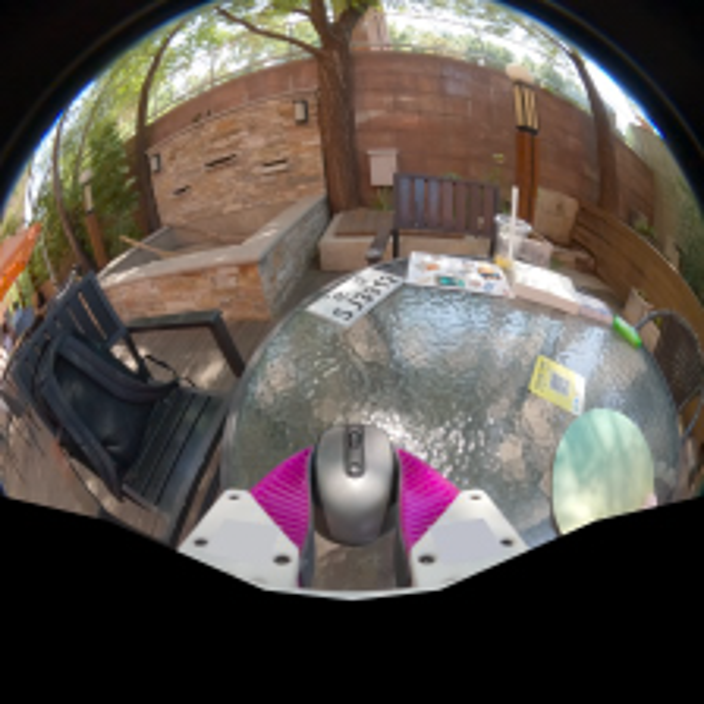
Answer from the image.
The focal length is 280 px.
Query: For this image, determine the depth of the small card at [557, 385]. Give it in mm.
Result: 293 millimetres.
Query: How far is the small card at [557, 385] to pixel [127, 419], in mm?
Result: 961 millimetres.
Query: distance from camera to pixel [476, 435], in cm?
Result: 25.8 centimetres.
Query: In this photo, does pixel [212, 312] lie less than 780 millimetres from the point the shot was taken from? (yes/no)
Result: Yes.
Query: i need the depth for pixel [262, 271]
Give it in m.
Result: 1.533 metres.
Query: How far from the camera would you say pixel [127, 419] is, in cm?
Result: 55.4 centimetres.
